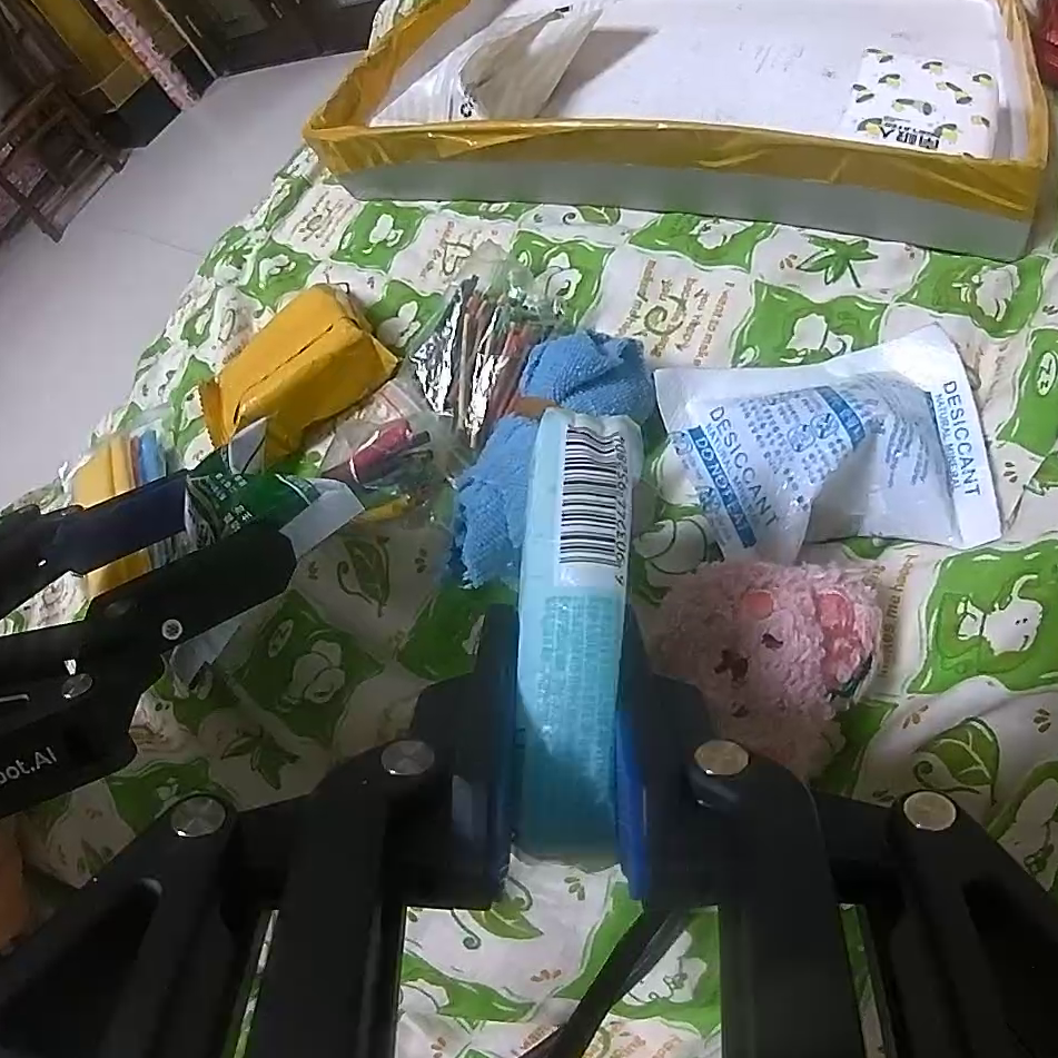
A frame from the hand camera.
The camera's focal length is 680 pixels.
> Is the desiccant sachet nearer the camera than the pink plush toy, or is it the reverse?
pink plush toy
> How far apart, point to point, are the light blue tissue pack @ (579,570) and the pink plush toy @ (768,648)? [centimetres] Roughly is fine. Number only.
5
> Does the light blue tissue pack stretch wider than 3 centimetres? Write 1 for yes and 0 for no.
0
